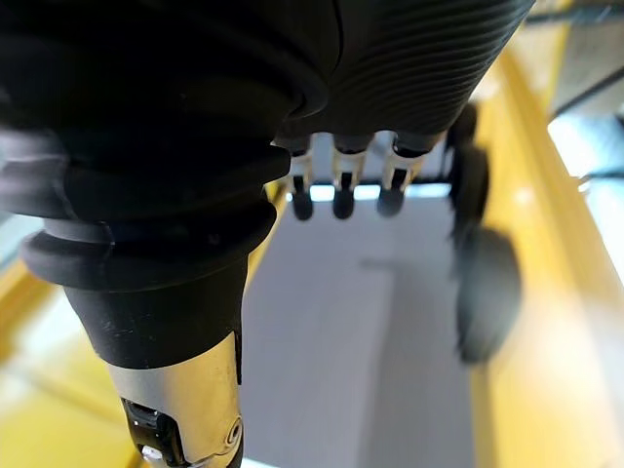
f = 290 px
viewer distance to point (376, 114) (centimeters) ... 8.8
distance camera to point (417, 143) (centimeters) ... 11.3
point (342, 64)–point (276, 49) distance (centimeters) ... 2.2
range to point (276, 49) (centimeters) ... 5.2
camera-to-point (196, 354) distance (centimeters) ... 7.7
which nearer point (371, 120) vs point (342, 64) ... point (342, 64)
